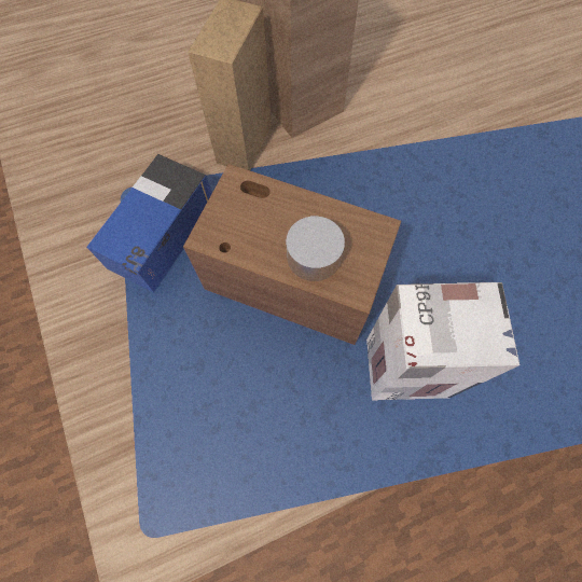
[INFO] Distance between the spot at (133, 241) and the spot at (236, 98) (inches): 5.1 inches
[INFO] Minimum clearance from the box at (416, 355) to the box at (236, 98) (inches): 7.2 inches
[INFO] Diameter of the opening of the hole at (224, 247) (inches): 0.3 inches
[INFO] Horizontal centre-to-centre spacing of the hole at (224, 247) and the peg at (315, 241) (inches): 2.3 inches
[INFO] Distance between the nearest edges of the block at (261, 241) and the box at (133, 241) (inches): 1.1 inches
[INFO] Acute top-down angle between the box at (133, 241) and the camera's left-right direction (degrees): 63°
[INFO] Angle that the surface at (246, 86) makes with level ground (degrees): 90°
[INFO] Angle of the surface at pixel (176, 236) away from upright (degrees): 0°
